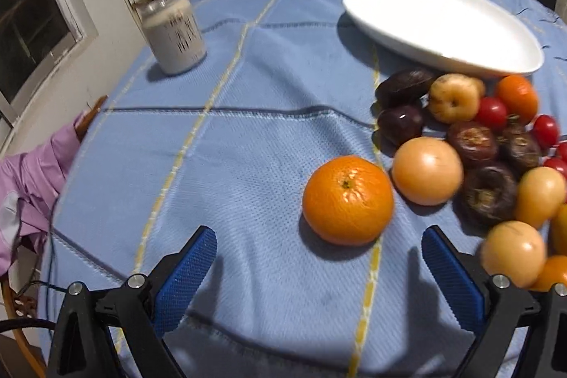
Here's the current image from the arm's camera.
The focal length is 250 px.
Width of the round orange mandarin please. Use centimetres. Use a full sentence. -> The width of the round orange mandarin is 4.6 centimeters.
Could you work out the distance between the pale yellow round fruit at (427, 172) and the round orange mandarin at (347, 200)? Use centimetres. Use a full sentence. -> The vector from the pale yellow round fruit to the round orange mandarin has a length of 5.1 centimeters.
